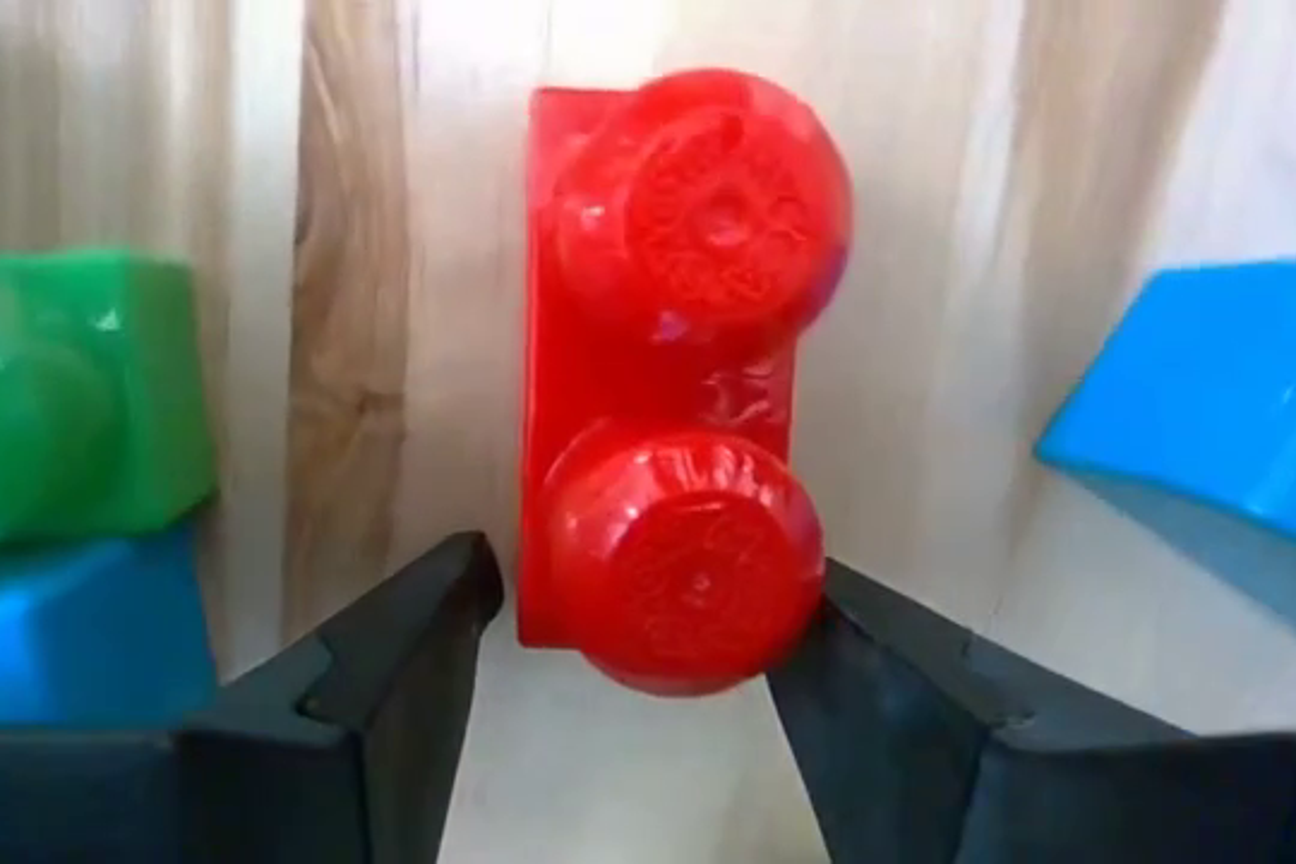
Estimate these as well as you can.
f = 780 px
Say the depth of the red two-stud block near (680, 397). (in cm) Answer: 8.1 centimeters.
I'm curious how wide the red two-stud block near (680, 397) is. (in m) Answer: 0.028 meters.
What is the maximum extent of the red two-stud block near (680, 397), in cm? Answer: 5.8 centimeters.
